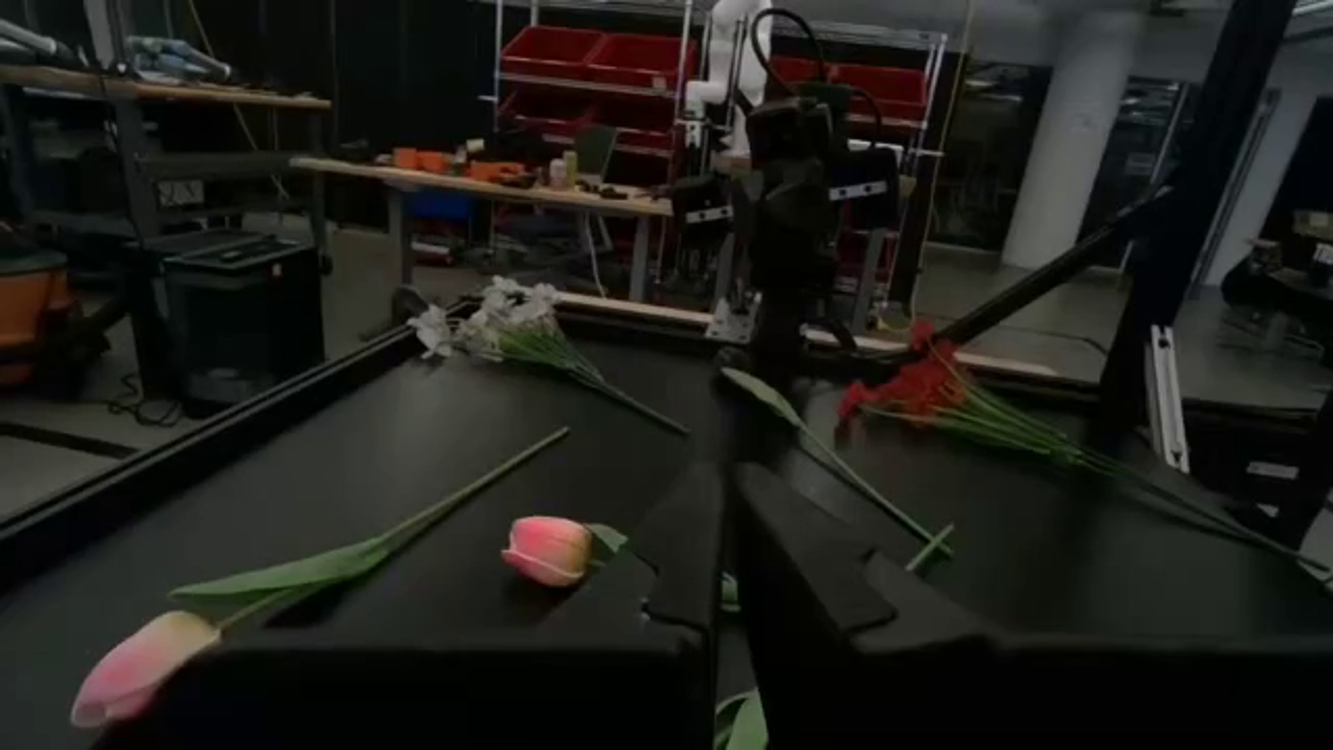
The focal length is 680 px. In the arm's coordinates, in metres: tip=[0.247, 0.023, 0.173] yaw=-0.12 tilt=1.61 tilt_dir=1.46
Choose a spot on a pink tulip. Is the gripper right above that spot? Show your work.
Pink tulip: pixel (548, 551)
Where the gripper would land: below the picture
Offset right in the picture ≈ -0.057 m
Offset up in the picture ≈ 0.210 m
Picture right, in the arm's axes = (cos(yaw), sin(yaw)) = (cos(-0.12), sin(-0.12)) = (0.993, -0.120)
Picture up, in the arm's axes = (-sin(yaw), cos(yaw)) = (0.120, 0.993)
Move = offset right × picture right + offset up × picture up = -0.057 × (0.993, -0.120) + 0.210 × (0.120, 0.993) = (-0.031, 0.215) m
Goal = tip + move = (0.247, 0.023) + (-0.031, 0.215) = (0.216, 0.238) m
Distance to move = √((-0.031)² + 0.215²) = 0.217 m
Lined up (within 0.02 m)? 0.217 ≥ 0.02, so no
